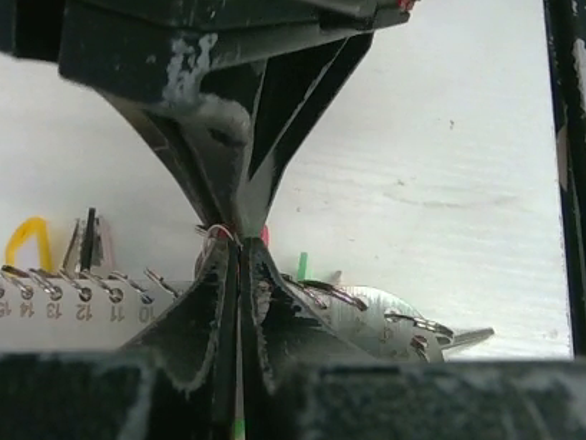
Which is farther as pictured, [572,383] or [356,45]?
[356,45]

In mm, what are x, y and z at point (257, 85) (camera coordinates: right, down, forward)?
(-7, -26, 105)

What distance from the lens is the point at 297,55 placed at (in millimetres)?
138

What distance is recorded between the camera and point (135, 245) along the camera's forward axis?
228 millimetres

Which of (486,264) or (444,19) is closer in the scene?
(486,264)

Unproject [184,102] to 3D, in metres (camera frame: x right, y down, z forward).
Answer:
(-0.014, -0.015, 0.071)

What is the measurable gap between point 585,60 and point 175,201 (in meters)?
0.200

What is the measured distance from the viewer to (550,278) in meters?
0.220

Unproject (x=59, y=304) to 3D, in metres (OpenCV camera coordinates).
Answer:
(-0.068, 0.024, 0.159)

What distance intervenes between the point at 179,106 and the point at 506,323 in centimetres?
17.7

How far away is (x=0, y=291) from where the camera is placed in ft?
0.528

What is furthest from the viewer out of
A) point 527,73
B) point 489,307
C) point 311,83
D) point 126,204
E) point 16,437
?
point 527,73

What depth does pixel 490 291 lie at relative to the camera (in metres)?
0.219

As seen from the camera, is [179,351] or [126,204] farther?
[126,204]

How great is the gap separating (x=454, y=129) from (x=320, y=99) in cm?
10.8

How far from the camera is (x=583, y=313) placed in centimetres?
21.5

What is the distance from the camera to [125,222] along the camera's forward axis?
9.16 inches

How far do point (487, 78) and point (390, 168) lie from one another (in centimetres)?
7.0

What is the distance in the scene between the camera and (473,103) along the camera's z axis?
258mm

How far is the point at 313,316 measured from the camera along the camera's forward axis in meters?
0.095

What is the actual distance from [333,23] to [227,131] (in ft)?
0.097

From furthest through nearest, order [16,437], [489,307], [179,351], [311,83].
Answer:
[489,307] > [311,83] > [179,351] > [16,437]

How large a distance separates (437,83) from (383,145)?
0.044 m
